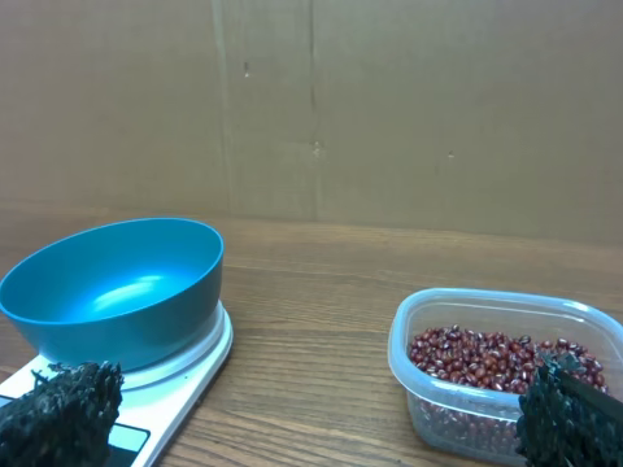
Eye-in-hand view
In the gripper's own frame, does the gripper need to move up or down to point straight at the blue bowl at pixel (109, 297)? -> down
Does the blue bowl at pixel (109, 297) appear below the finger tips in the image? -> no
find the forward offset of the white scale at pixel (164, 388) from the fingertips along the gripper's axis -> approx. 16.8 centimetres
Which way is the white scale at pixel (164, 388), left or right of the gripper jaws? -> left
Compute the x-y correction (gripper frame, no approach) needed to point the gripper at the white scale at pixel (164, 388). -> left: 12.5 centimetres and down: 17.0 centimetres
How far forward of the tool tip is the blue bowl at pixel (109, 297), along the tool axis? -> approx. 26.1 centimetres
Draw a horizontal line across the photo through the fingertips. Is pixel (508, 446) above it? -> no
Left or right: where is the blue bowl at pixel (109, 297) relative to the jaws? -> left
